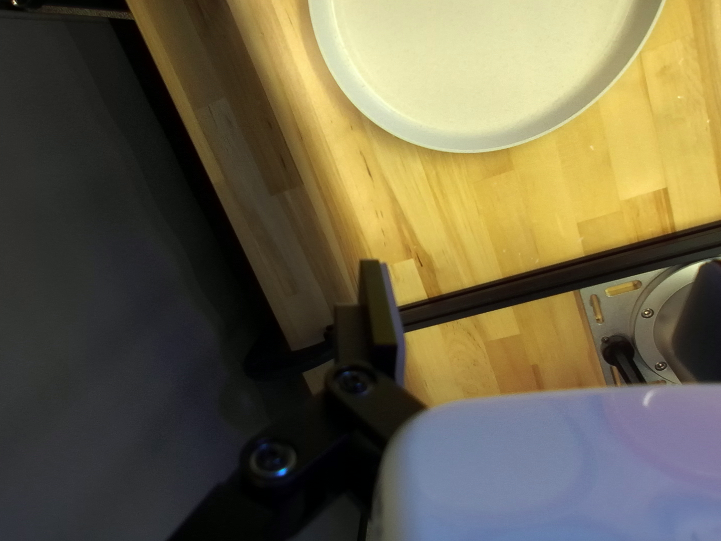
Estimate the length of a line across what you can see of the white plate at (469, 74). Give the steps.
Real size: about 21.3 cm
Opposite edges: (333, 76), (619, 76)
Size in pixels = 619 - 333 = 286 px
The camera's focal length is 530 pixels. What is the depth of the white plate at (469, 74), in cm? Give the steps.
Distance from the camera = focal length * real size / size in pixels = 530 * 21.3 / 286 = 39.5 cm
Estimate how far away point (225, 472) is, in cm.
56.4
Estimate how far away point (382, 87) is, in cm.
43.4
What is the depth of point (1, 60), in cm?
45.2
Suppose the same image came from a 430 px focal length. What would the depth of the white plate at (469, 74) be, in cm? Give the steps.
Distance from the camera = focal length * real size / size in pixels = 430 * 21.3 / 286 = 32.0 cm
